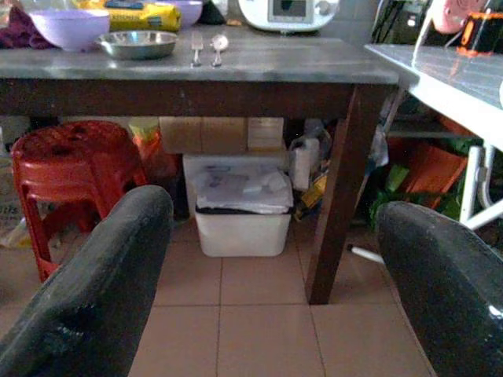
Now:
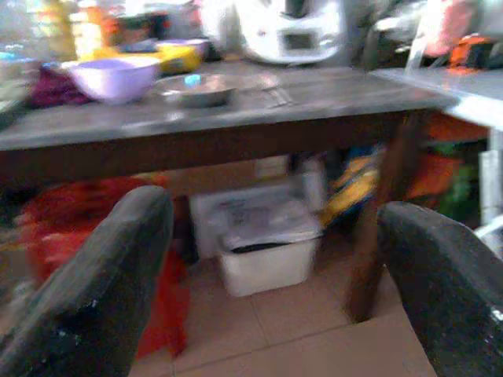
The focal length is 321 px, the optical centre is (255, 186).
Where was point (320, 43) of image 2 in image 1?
[314, 11]
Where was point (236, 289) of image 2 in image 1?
[207, 248]
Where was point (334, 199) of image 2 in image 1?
[319, 179]
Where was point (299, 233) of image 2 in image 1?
[269, 206]
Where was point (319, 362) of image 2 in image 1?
[259, 330]
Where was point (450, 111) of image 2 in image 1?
[413, 91]
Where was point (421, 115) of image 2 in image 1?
[369, 92]
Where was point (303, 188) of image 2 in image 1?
[291, 163]
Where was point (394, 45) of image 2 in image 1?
[407, 18]
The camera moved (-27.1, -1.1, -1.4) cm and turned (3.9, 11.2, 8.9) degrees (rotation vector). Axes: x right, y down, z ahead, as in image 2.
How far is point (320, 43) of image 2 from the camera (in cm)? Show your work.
Same point in image 1: (314, 11)
Lens distortion: small
Without the rotation = (314, 11) rotated by (-3.9, -11.2, -8.9) degrees = (225, 38)
Shift in x = 225 − 320 = -95 px
Pixels from centre = 225 − 255 = -30 px
Depth = (focal length × move right − pixels from centre × move ahead) / shift = (321 × (-27.1) − (-30) × (-1.4)) / (-95) = (-8699.1 − 42) / (-95) = -8741.1 / (-95) = 92.0 cm
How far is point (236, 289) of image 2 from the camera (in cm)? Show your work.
Same point in image 1: (207, 248)
Lens distortion: small
Without the rotation = (207, 248) rotated by (-3.9, -11.2, -8.9) degrees = (152, 287)
Shift in x = 152 − 236 = -84 px
Pixels from centre = 152 − 255 = -103 px
Depth = (focal length × move right − pixels from centre × move ahead) / shift = (321 × (-27.1) − (-103) × (-1.4)) / (-84) = (-8699.1 − 144.2) / (-84) = -8843.3 / (-84) = 105.3 cm
